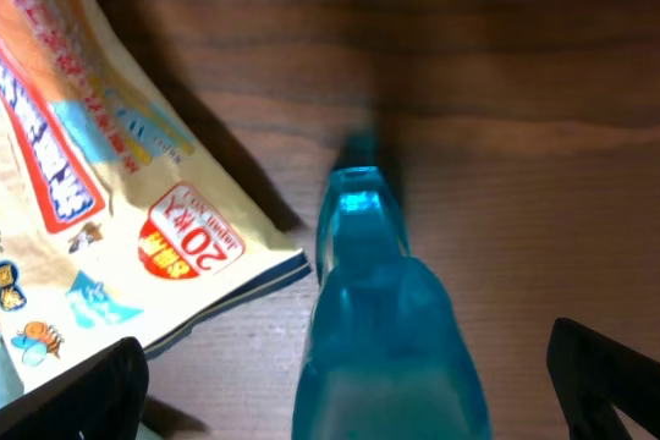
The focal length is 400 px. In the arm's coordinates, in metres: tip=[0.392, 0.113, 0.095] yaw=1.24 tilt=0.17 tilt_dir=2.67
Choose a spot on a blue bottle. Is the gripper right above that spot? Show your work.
Blue bottle: at (390, 385)
Where the gripper would land: (332, 234)
Offset right in the image ~ 0.009 m
Offset up in the image ~ 0.017 m (as if seen from straight overhead; perspective puts the point's pixel below the landing spot)
Image right, in the arm's axes = (cos(yaw), sin(yaw)) = (cos(1.24), sin(1.24)) = (0.325, 0.946)
Image up, in the arm's axes = (-sin(yaw), cos(yaw)) = (-0.946, 0.325)
Move = offset right * image right + offset up * image up = 0.009 * (0.325, 0.946) + 0.017 * (-0.946, 0.325) = (-0.013, 0.014) m
New position = tip + move = (0.392, 0.113) + (-0.013, 0.014) = (0.379, 0.127) m
Length of the move = sqrt((-0.013)**2 + 0.014**2) = 0.019 m
Lined up (within 0.02 m)? 0.019 < 0.02, so yes
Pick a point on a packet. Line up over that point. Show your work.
Packet: at (121, 242)
Where the gripper would land: (332, 234)
Offset right in the image ~ -0.074 m
Offset up in the image ~ 0.014 m (as if seen from straight overhead; perspective puts the point's pixel below the landing spot)
Image right, in the arm's axes = (cos(yaw), sin(yaw)) = (cos(1.24), sin(1.24)) = (0.325, 0.946)
Image up, in the arm's axes = (-sin(yaw), cos(yaw)) = (-0.946, 0.325)
Move = offset right * image right + offset up * image up = -0.074 * (0.325, 0.946) + 0.014 * (-0.946, 0.325) = (-0.037, -0.065) m
New position = tip + move = (0.392, 0.113) + (-0.037, -0.065) = (0.355, 0.048) m
Length of the move = sqrt((-0.037)**2 + (-0.065)**2) = 0.075 m
Lined up before the move (within 0.02 m)? 0.075 >= 0.02, so no
